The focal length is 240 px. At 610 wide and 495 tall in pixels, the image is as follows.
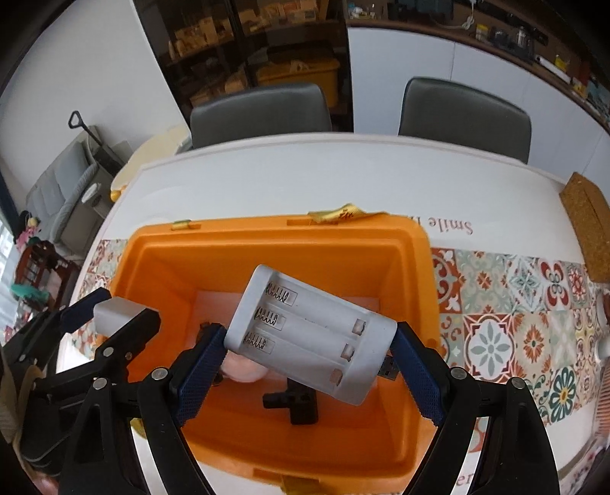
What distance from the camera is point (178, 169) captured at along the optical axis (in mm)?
520

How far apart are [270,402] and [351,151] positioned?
1.494 ft

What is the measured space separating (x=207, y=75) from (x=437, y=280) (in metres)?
1.38

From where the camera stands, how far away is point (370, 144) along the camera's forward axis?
44.7 centimetres

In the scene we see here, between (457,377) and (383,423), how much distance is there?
0.611 ft

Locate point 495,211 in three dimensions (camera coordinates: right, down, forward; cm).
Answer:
(34.3, -9.4, 32.6)

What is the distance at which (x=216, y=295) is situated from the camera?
31.0 centimetres

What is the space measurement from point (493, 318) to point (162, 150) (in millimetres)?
1654

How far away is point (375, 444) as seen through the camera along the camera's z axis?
15.7 cm

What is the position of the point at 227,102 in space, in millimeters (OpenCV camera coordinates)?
(-208, -407, 471)

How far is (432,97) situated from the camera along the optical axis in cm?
38.2

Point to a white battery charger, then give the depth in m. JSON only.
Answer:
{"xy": [313, 335], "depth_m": 0.111}

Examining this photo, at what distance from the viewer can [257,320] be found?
0.367ft

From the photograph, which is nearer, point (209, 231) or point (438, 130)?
point (209, 231)

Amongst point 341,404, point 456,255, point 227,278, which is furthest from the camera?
point 456,255

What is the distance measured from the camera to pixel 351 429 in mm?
200

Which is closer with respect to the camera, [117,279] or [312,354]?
[312,354]

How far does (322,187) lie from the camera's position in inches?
15.74
